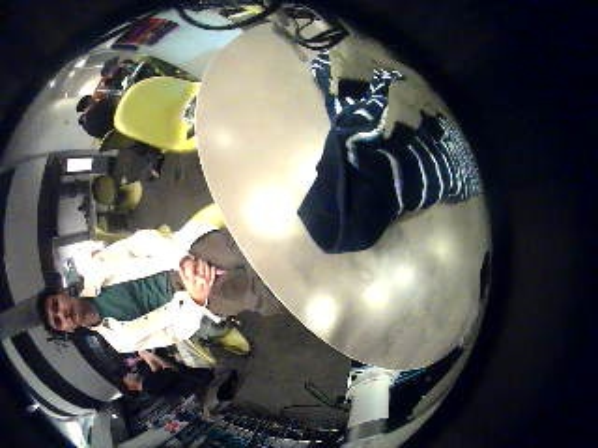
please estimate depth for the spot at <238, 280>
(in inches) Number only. 14.9
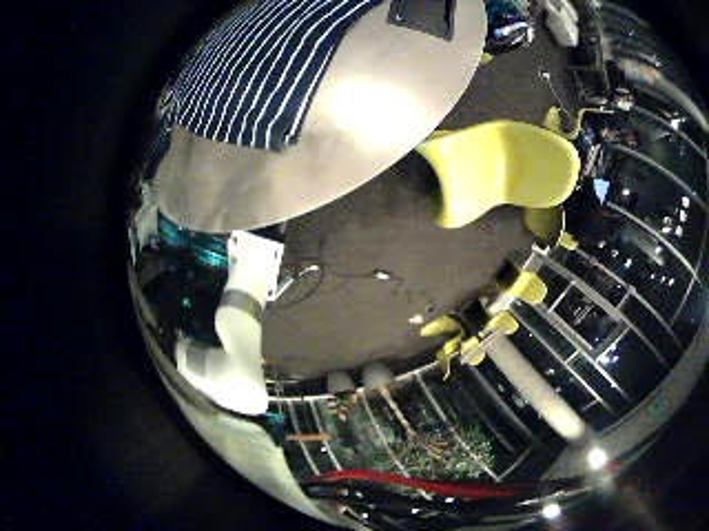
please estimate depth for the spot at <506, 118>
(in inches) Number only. 47.1
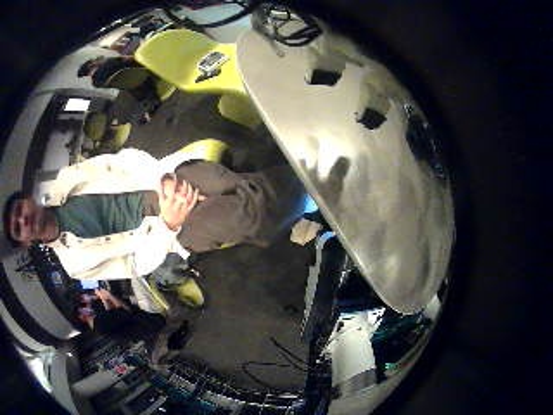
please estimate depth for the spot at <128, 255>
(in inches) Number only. 16.4
